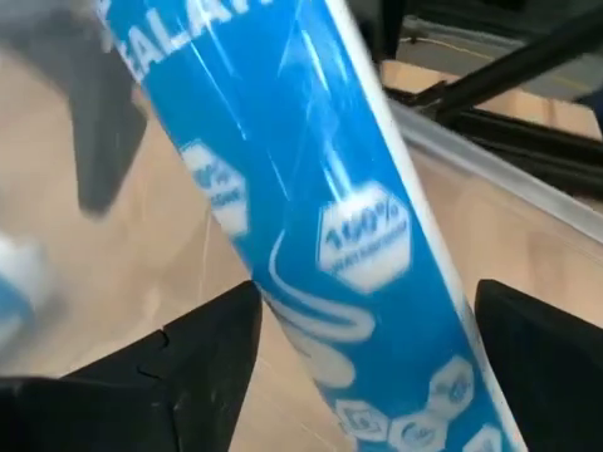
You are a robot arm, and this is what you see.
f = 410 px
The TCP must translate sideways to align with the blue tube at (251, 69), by 1.0 inches left.
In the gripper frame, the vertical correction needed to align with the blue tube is 2.3 inches up.
